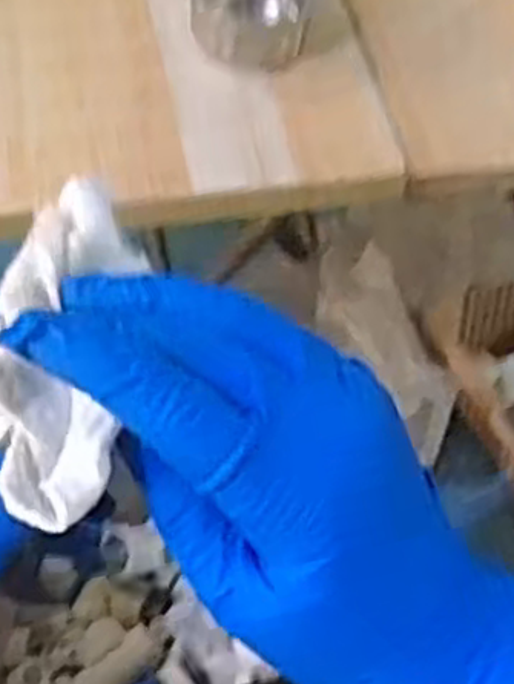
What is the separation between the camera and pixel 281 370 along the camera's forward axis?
0.277 meters

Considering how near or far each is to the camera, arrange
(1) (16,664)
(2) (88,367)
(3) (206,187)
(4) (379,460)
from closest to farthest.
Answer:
(2) (88,367), (4) (379,460), (3) (206,187), (1) (16,664)

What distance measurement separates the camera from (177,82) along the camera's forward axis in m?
0.605

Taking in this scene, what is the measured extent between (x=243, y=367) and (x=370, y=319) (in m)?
0.603

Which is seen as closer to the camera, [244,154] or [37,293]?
[37,293]

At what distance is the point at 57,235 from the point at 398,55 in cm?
38.7

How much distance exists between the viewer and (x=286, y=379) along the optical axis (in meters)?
0.275

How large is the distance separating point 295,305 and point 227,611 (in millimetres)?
688

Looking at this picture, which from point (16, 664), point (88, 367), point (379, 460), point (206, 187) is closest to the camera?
point (88, 367)

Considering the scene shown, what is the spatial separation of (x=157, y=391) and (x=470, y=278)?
28.89 inches

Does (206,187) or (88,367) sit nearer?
(88,367)

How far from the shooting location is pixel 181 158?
0.574 metres

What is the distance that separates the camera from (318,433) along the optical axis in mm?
271

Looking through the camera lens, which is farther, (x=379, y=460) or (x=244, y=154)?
(x=244, y=154)

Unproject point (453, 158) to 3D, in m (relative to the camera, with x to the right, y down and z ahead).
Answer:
(0.100, -0.093, 0.607)

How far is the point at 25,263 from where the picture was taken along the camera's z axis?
1.001 feet

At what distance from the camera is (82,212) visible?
1.027ft

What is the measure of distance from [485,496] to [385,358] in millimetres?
237

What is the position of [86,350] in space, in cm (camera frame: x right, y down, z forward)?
(-3.9, 0.2, 25.3)

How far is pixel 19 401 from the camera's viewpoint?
0.275 metres

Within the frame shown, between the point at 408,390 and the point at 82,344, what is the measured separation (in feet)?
2.002

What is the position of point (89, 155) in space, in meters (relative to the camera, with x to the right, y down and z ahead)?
(-0.084, -0.093, 0.571)

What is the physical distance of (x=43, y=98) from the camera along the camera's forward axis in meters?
0.583
